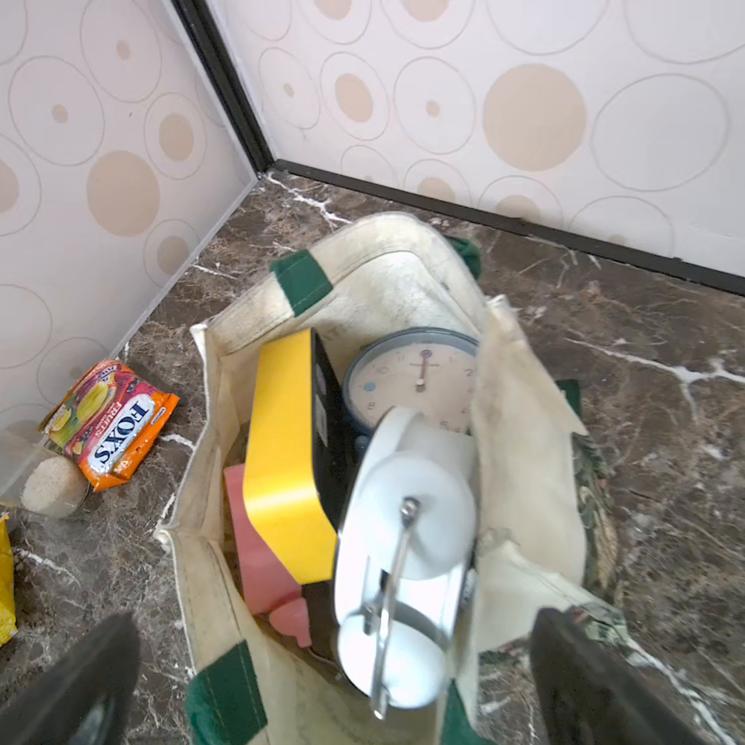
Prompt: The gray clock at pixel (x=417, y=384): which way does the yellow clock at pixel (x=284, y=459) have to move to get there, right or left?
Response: right

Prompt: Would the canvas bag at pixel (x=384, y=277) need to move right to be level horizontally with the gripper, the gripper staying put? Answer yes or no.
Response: No

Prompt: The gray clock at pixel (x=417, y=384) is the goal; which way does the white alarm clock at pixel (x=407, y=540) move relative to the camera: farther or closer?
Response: farther

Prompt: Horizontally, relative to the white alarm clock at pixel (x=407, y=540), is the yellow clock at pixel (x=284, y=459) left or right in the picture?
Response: left

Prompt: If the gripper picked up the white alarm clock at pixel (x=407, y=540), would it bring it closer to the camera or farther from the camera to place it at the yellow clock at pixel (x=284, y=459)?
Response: farther

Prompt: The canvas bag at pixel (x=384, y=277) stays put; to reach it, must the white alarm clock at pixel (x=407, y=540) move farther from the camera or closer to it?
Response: farther

